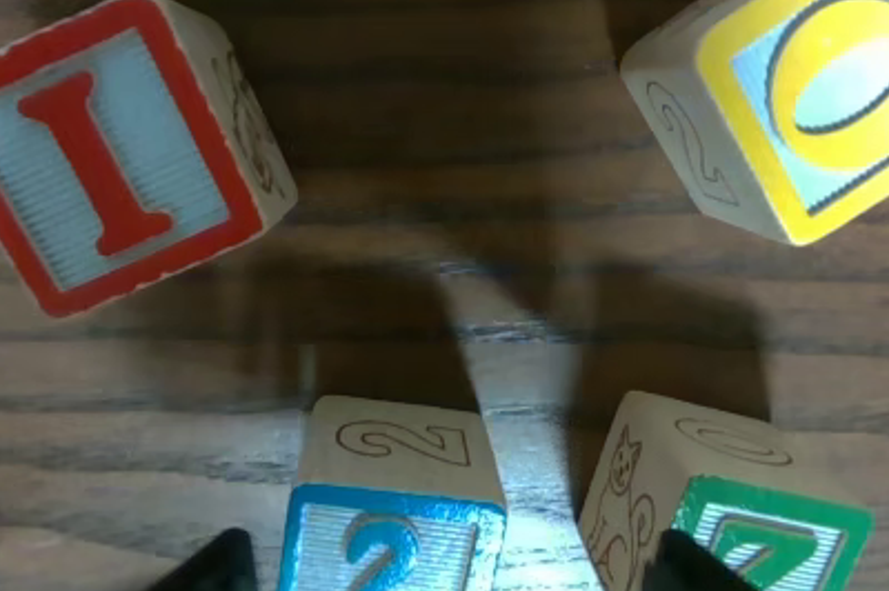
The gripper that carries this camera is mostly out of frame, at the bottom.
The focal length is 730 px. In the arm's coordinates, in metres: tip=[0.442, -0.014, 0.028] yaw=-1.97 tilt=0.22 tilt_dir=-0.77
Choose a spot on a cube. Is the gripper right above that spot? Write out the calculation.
Cube: pixel (101, 129)
Going straight down, the gripper lands at: (436, 559)
Gap right in the picture ≈ -0.039 m
Gap up in the picture ≈ 0.056 m
Picture right, in the arm's axes = (cos(yaw), sin(yaw)) = (cos(-1.97), sin(-1.97)) = (-0.389, -0.921)
Picture up, in the arm's axes = (-sin(yaw), cos(yaw)) = (0.921, -0.389)
Move = gap right · picture right + gap up · picture up = -0.039 · (-0.389, -0.921) + 0.056 · (0.921, -0.389) = (0.067, 0.014) m
Goal = tip + move = (0.442, -0.014) + (0.067, 0.014) = (0.509, 0.000) m
Distance to move = √(0.067² + 0.014²) = 0.068 m
Lined up (within 0.02 m)? 0.068 ≥ 0.02, so no
